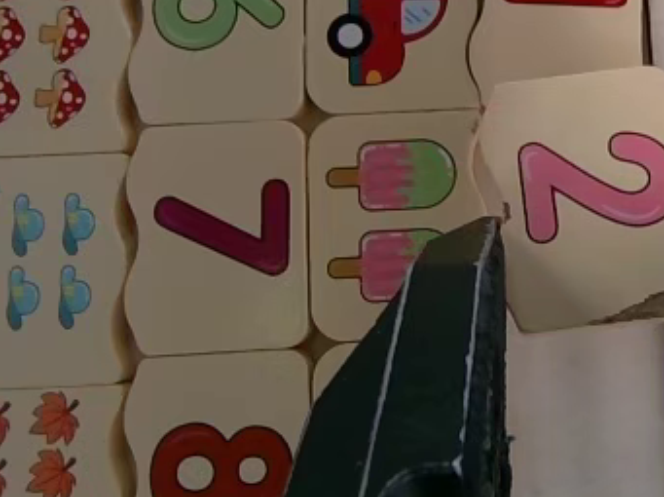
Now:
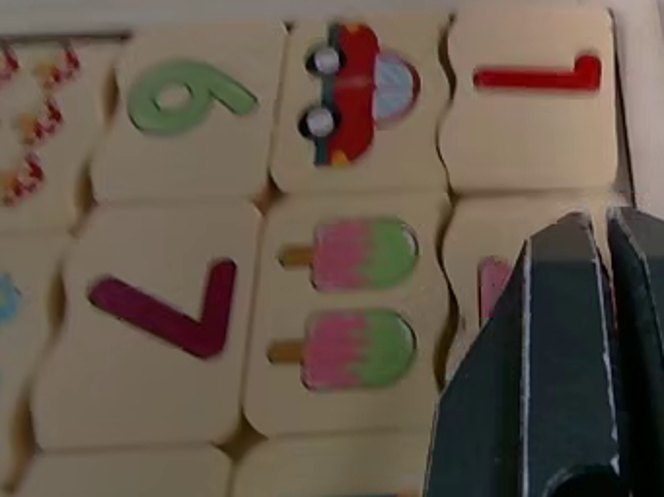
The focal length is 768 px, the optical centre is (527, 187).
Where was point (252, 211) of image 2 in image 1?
[295, 132]
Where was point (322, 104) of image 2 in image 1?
[349, 15]
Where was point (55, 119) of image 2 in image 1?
[82, 32]
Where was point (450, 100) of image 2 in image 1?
[479, 12]
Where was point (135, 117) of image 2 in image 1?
[163, 30]
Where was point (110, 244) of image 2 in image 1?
[164, 165]
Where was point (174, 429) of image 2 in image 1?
[255, 337]
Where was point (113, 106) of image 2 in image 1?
[138, 16]
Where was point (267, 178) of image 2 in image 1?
[305, 96]
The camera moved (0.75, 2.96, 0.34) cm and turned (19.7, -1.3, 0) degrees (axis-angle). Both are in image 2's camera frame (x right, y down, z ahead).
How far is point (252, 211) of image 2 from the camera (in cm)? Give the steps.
Same point in image 1: (295, 132)
Lens distortion: small
Without the rotation = (295, 132) rotated by (-19.7, 1.3, 0) degrees = (306, 401)
Shift in y = 401 - 211 = 190 px
Pixels from centre = 401 - 187 = 214 px
Depth = (focal length × move down - pixels from centre × move ahead) / shift = (768 × 2.96 - 214 × 0.34) / 190 = (2273.28 - 72.76) / 190 = 2200.52 / 190 = 11.6 cm
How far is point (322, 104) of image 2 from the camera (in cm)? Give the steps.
Same point in image 1: (349, 15)
Lens distortion: small
Without the rotation = (349, 15) rotated by (-19.7, 1.3, 0) degrees = (370, 283)
Shift in y = 283 - 104 = 179 px
Pixels from centre = 283 - 187 = 96 px
Depth = (focal length × move down - pixels from centre × move ahead) / shift = (768 × 2.96 - 96 × 0.34) / 179 = (2273.28 - 32.64) / 179 = 2240.64 / 179 = 12.5 cm
